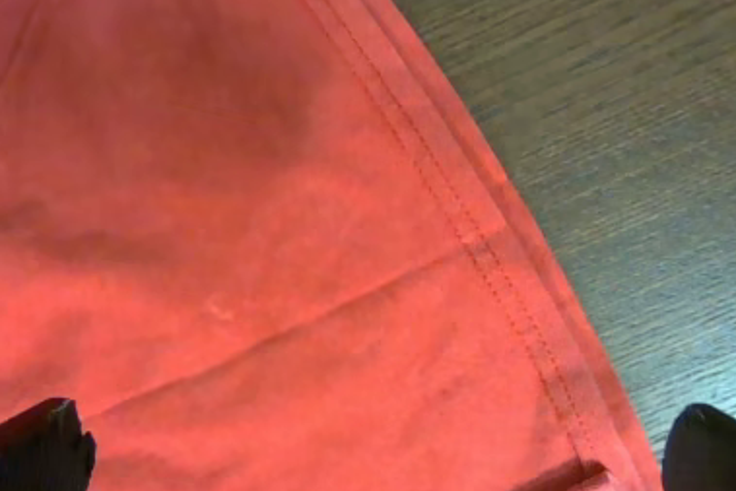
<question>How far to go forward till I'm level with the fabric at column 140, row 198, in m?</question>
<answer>Close to 0.111 m.</answer>
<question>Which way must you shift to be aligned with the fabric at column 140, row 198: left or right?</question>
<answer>left</answer>
